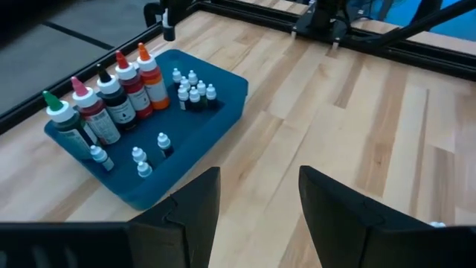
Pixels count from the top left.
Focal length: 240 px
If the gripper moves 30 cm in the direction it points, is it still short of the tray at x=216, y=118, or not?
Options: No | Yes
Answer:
No
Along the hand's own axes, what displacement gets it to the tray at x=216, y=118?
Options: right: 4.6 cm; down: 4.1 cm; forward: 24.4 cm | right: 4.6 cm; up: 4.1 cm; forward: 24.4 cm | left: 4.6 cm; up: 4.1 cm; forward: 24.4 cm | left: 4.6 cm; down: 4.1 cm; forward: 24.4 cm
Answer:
left: 4.6 cm; down: 4.1 cm; forward: 24.4 cm
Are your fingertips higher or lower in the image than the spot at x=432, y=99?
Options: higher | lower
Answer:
lower
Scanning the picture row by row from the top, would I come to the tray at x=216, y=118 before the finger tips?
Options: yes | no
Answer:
yes
